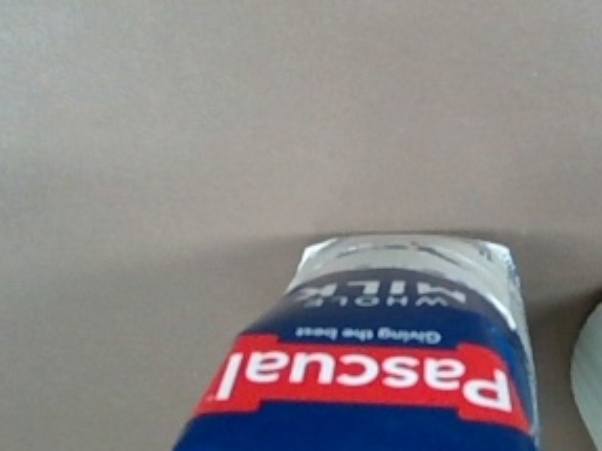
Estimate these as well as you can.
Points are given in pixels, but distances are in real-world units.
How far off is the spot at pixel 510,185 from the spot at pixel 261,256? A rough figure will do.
About 4 in, straight-line.
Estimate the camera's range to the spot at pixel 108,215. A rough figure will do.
I'd estimate 12 in.
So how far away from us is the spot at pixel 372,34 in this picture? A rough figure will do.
That's 12 in.
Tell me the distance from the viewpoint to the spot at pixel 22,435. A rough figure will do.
Roughly 13 in.
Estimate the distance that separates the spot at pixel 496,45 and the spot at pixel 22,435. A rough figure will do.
Somewhere around 9 in.
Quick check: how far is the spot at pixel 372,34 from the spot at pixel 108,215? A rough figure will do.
It comes to 5 in.
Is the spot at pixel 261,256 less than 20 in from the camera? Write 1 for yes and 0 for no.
1
